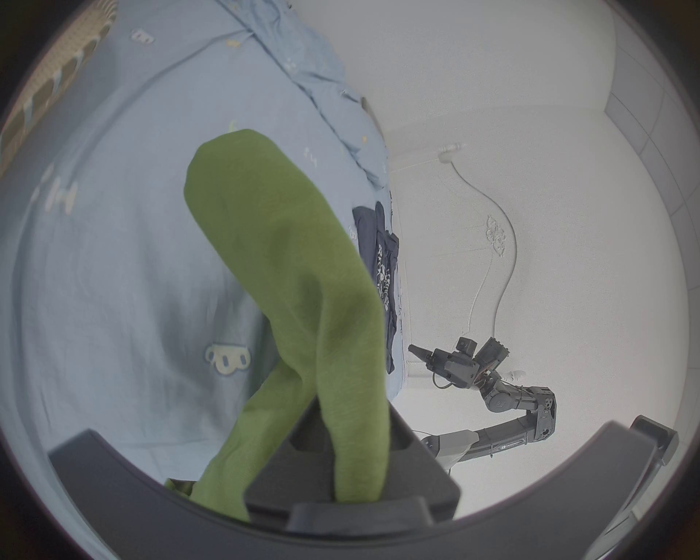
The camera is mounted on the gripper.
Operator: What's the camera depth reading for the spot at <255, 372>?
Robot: 205 mm
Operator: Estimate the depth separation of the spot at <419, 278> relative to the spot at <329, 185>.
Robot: 523 mm
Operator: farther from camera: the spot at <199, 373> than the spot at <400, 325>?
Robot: No
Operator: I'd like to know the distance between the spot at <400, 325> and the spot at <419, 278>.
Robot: 265 mm
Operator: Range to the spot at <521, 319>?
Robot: 690 mm
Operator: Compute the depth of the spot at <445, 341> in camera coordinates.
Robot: 838 mm
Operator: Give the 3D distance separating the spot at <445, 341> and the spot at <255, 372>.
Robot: 879 mm
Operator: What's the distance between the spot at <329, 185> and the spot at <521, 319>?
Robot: 984 mm
